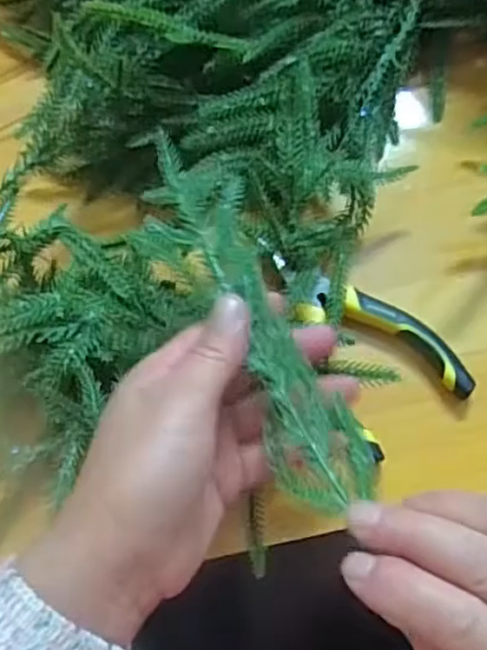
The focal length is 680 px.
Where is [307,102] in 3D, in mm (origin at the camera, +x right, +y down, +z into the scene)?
(34, -118, 373)

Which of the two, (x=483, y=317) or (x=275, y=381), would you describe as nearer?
(x=275, y=381)

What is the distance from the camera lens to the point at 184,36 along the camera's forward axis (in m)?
0.362

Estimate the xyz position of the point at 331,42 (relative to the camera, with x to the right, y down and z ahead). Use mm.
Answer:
(48, -155, 387)

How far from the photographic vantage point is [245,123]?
36.5 cm

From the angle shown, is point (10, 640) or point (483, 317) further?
point (483, 317)

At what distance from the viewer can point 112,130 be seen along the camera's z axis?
0.410 metres

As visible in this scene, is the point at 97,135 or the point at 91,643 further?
the point at 97,135

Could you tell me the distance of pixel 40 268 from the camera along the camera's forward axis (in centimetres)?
37.9

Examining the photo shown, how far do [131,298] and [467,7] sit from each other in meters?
0.279

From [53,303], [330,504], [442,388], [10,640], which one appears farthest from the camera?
[442,388]

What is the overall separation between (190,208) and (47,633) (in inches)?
7.53

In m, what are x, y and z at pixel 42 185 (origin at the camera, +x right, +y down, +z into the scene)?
(-0.123, -0.085, 0.427)

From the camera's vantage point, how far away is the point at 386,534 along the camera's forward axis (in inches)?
9.11

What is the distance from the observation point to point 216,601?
1.536 ft

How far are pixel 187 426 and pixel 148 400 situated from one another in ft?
0.061

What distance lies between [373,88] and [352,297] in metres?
0.133

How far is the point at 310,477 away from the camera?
0.860 ft

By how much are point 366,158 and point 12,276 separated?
217 mm

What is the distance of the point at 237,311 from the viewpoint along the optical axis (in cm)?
27.3

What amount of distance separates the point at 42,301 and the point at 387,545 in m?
0.201

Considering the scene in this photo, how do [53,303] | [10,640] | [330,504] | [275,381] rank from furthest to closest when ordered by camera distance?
[53,303]
[275,381]
[330,504]
[10,640]

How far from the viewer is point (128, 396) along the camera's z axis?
256 millimetres
